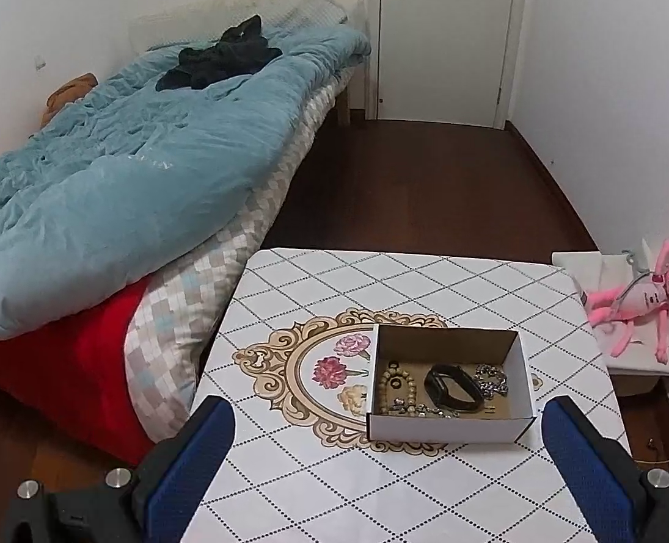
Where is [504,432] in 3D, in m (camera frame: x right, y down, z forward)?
(0.180, 0.175, 0.348)

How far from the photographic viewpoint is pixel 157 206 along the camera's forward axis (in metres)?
0.54

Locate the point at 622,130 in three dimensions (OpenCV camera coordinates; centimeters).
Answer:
(95.9, -50.6, 93.7)

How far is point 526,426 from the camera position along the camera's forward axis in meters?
0.34

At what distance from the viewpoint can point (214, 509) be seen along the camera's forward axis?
1.112 feet

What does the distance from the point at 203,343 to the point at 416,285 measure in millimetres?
348

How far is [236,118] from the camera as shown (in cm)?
76.6

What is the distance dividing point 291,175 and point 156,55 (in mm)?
1441

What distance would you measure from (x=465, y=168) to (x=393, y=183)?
1.417 feet

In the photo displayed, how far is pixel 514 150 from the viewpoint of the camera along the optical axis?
6.459ft

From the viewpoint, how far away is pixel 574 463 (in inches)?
2.95

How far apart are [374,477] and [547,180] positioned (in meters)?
1.74

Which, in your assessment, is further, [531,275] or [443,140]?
[443,140]

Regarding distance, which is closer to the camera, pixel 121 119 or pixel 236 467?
pixel 236 467

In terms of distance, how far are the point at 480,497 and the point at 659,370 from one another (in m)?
0.71

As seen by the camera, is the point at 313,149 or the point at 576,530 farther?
the point at 313,149

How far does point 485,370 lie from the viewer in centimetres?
44.5

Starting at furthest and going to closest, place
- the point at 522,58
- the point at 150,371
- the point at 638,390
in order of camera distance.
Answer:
1. the point at 522,58
2. the point at 638,390
3. the point at 150,371

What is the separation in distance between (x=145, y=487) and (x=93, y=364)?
52.3 centimetres

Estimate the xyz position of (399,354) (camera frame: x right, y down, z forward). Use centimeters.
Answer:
(8.1, 10.5, 46.1)

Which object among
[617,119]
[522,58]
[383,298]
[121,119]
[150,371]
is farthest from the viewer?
[522,58]

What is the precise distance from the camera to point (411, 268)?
1.974 ft

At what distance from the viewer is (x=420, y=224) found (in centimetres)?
143.3
